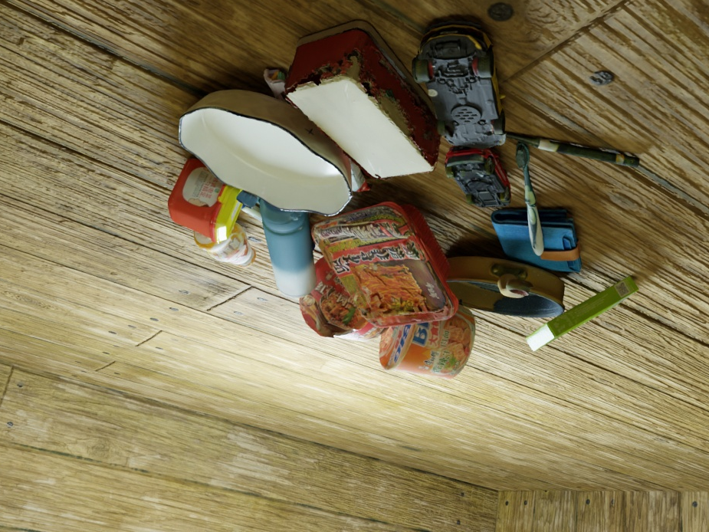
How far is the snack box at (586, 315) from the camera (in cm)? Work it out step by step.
Edge pixels: (527, 344), (636, 283)
Real size ≈ 18.0 cm
Size in the image = √((636 - 527)² + (344 - 283)²) = 125 px
Focal length ≈ 700 px
Depth = focal length · real size / size in the image = 700 · 18.0 / 125 = 100.8 cm
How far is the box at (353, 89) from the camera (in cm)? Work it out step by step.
Edge pixels: (301, 38), (436, 162)
Real size ≈ 17.8 cm
Size in the image = √((436 - 301)² + (162 - 38)²) = 183 px
Depth = focal length · real size / size in the image = 700 · 17.8 / 183 = 68.1 cm
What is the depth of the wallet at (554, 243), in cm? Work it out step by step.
Edge pixels: (498, 238), (578, 239)
Real size ≈ 10.5 cm
Size in the image = √((578 - 498)² + (239 - 238)²) = 80 px
Depth = focal length · real size / size in the image = 700 · 10.5 / 80 = 91.9 cm
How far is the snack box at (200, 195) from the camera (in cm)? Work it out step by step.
Edge pixels: (174, 185), (237, 218)
Real size ≈ 9.1 cm
Size in the image = √((237 - 174)² + (218 - 185)²) = 71 px
Depth = focal length · real size / size in the image = 700 · 9.1 / 71 = 89.7 cm
